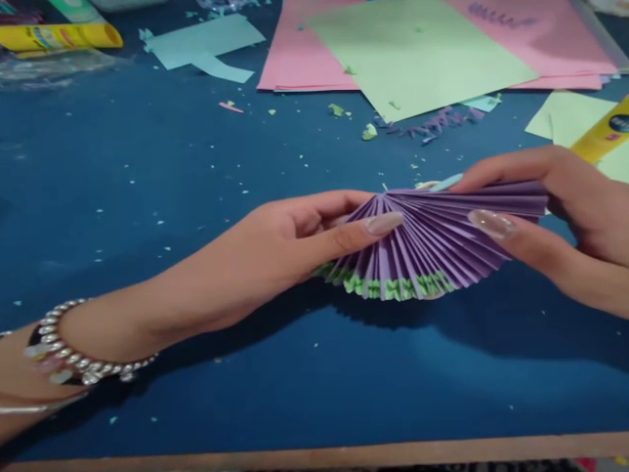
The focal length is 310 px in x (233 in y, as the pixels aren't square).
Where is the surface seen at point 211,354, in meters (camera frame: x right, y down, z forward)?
(-0.055, 0.087, 0.192)

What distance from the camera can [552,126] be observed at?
0.21 meters

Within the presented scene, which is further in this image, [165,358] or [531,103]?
[531,103]

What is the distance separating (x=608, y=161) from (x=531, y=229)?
0.565ft

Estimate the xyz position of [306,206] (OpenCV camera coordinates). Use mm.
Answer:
(-3, -20, 162)

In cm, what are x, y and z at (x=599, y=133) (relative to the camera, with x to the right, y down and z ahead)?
(18.9, -9.0, 16.6)

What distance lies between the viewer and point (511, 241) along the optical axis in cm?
10.8

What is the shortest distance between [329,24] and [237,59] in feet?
0.35

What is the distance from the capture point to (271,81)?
275 millimetres

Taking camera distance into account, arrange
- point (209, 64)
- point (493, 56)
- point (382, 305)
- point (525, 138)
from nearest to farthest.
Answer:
point (382, 305), point (525, 138), point (493, 56), point (209, 64)

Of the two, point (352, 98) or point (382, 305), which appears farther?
point (352, 98)

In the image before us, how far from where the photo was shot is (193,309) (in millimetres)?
140

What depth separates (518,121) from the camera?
0.21 metres

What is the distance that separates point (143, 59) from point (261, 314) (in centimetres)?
34.2

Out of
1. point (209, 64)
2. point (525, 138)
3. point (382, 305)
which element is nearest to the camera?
point (382, 305)

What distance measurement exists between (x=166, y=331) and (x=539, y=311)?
0.19 meters

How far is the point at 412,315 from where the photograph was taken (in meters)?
0.18

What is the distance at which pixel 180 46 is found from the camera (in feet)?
1.04

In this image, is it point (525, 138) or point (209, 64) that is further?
point (209, 64)

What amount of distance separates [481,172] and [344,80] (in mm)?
216

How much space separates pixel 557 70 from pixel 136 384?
42.6 centimetres

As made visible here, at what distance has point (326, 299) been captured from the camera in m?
0.19

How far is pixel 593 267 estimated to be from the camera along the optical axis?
3.80 inches
